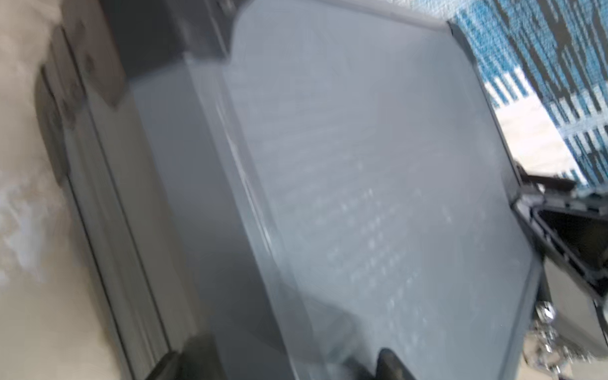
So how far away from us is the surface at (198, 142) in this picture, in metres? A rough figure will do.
The distance between the camera and the surface at (198, 142) comes out to 0.08 m.
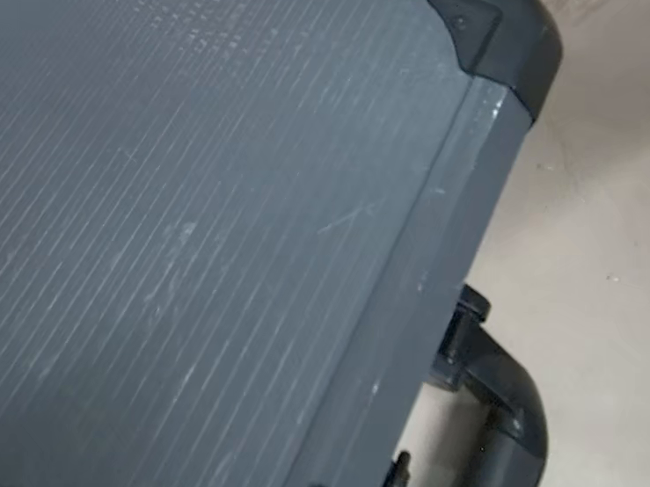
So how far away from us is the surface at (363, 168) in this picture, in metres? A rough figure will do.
The distance between the camera and the surface at (363, 168) comes out to 0.19 m.
